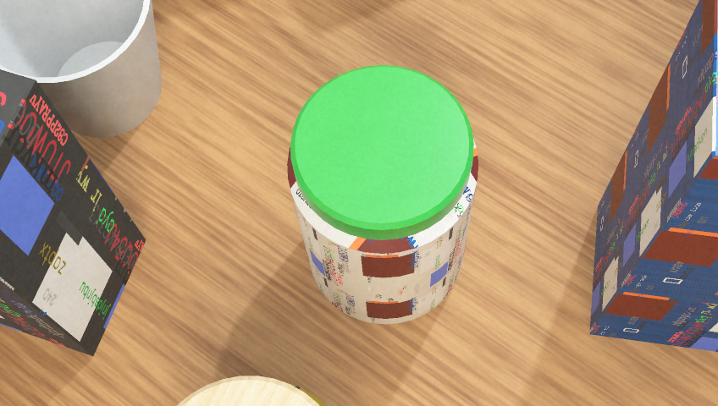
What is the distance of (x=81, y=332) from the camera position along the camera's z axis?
464mm

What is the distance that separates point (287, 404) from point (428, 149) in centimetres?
11.2

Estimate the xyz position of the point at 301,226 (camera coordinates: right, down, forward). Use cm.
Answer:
(-2.5, 1.0, 41.9)

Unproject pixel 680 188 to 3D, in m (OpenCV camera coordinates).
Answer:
(0.109, -0.005, 0.329)

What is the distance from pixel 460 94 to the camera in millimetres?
537

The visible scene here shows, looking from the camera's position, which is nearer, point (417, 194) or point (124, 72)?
point (417, 194)

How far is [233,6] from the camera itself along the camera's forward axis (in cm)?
56.6

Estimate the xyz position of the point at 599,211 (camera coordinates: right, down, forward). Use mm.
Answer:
(124, 5, 501)

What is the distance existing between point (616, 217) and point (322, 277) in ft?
0.46

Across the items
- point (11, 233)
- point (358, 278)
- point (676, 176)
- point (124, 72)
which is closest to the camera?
point (676, 176)

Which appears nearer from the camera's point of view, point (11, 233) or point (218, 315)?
point (11, 233)

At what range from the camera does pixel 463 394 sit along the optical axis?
0.47 m

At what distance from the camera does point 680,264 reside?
37.6 cm

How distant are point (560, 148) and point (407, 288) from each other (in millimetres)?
143

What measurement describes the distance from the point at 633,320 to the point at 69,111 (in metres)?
0.30

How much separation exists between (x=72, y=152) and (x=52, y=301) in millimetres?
70

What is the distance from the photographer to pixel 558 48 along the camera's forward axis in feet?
1.79

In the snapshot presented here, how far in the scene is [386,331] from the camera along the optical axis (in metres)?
0.49

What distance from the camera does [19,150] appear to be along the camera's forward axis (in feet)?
1.18

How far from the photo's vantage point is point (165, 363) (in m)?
0.48

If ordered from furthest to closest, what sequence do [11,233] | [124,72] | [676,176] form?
[124,72]
[11,233]
[676,176]

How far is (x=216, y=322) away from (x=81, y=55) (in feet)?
0.59
